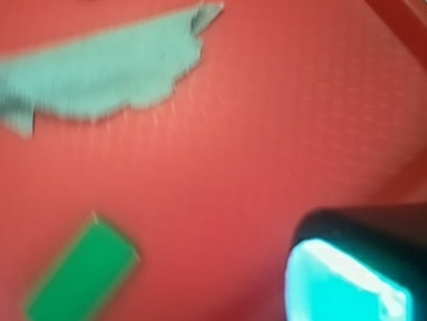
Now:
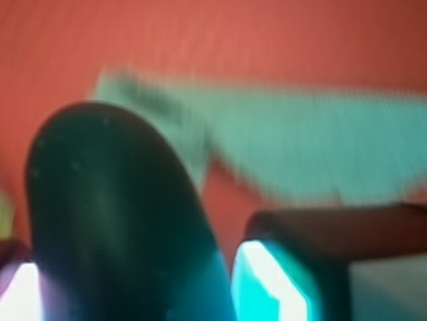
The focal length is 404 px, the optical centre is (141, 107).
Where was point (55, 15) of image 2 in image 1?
out of view
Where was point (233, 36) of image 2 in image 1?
[41, 11]
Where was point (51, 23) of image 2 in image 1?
out of view
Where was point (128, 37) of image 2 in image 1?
out of view
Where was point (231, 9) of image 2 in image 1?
out of view
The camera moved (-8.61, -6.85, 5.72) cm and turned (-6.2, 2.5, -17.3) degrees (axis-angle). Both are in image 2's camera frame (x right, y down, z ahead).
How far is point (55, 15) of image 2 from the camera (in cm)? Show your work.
Same point in image 1: out of view, so can't triangulate
Depth: about 17.2 cm
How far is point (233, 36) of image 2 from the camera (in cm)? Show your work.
Same point in image 1: (41, 11)
Lens distortion: small
Without the rotation = (41, 11) rotated by (6.2, -2.5, 17.3) degrees = (60, -67)
Shift in x = 60 - 233 = -173 px
Pixels from centre = 60 - 141 = -81 px
Depth = (focal length * move right - pixels from centre * move ahead) / shift = (404 * (-8.61) - (-81) * 5.72) / (-173) = (-3478.44 - (-463.32)) / (-173) = -3015.12 / (-173) = 17.4 cm
